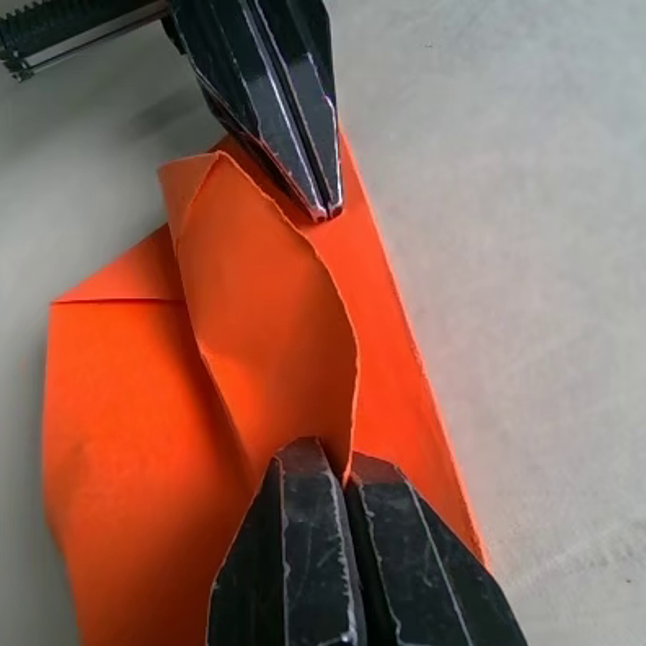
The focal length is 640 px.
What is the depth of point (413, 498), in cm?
7.9
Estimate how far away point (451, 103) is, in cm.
14.7
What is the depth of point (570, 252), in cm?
11.8
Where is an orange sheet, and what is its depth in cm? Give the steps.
Pixel: (247, 333)
Endpoints: (42, 459), (411, 338)
Size in the image = sqrt((411 - 42)^2 + (459 - 338)^2) = 388 px
True size: about 7.5 cm
Distance = focal length * true size / size in the image = 640 * 7.5 / 388 = 12.4 cm
